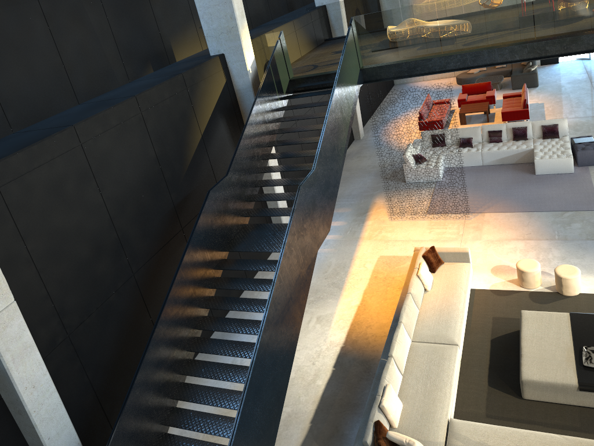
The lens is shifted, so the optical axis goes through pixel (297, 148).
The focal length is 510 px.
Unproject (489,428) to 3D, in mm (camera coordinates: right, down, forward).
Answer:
(2388, 3477, 6320)

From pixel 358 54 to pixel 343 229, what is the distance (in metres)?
4.31

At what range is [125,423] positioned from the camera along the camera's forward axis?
666 centimetres

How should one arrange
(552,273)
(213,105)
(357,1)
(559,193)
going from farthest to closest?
(357,1) → (559,193) → (213,105) → (552,273)

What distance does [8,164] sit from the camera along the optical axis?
6.42 meters

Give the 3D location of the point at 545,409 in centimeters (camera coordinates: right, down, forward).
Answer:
(332, 348, 680)

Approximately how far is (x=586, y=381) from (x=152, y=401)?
5823 millimetres

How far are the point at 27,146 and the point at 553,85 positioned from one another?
17.9 meters

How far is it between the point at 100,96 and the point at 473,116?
12924 millimetres

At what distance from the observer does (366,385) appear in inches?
311

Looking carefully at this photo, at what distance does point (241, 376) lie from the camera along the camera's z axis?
7.36 meters

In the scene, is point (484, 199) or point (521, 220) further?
point (484, 199)

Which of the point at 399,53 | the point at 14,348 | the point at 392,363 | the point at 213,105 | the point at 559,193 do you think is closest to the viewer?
the point at 14,348

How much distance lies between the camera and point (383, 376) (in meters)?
7.08

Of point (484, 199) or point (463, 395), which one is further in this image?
point (484, 199)

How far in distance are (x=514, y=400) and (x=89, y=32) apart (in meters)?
9.20

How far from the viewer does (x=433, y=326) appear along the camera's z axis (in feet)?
26.9

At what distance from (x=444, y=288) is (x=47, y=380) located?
20.7 ft

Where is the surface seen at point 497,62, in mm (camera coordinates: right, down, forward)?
(3995, -1715, 10147)

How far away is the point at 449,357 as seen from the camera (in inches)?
296

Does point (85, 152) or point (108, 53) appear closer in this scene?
point (85, 152)

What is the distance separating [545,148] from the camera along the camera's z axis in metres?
13.1

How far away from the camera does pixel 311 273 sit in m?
8.10
